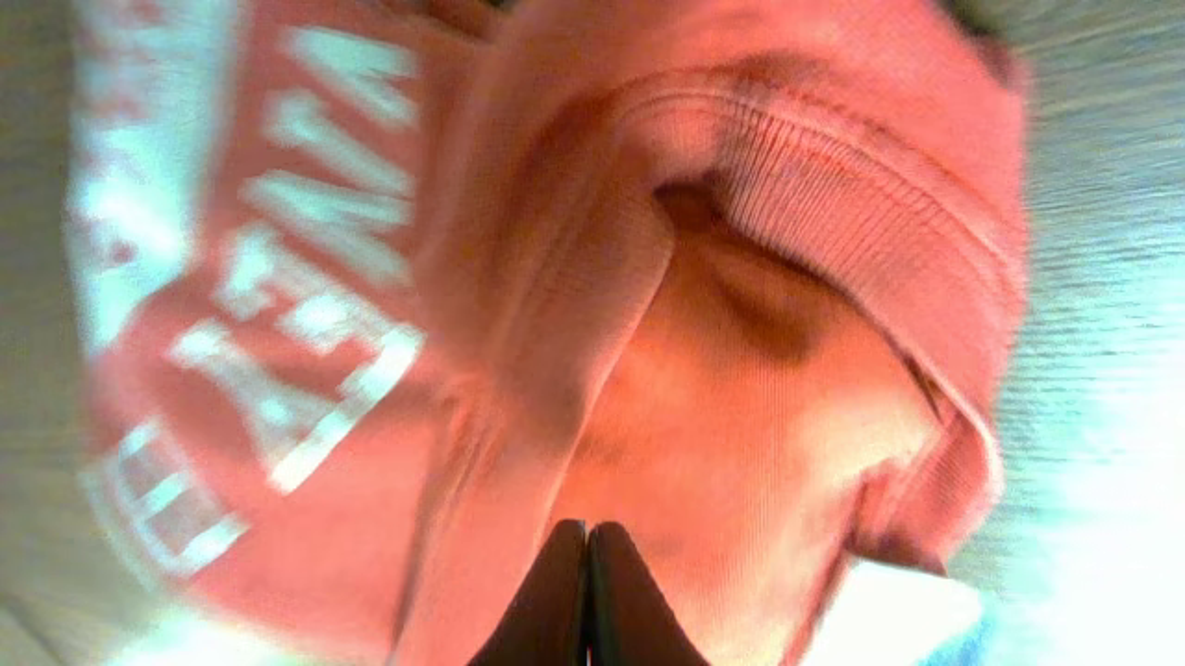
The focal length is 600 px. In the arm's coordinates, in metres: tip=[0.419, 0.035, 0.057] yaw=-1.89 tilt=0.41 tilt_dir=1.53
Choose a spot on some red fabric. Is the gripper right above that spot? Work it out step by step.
Red fabric: at (704, 333)
Going straight down, the gripper lands at: (684, 365)
Gap right in the picture: about 0.003 m
Gap up in the picture: about 0.006 m
Picture right, in the arm's axes = (cos(yaw), sin(yaw)) = (cos(-1.89), sin(-1.89)) = (-0.314, -0.949)
Picture up, in the arm's axes = (-sin(yaw), cos(yaw)) = (0.949, -0.314)
Move = gap right * picture right + gap up * picture up = 0.003 * (-0.314, -0.949) + 0.006 * (0.949, -0.314) = (0.005, -0.005) m
New position = tip + move = (0.419, 0.035) + (0.005, -0.005) = (0.424, 0.030) m
Length of the move = sqrt(0.005^2 + (-0.005)^2) = 0.007 m
Lined up (within 0.02 m)? 0.007 < 0.02, so yes
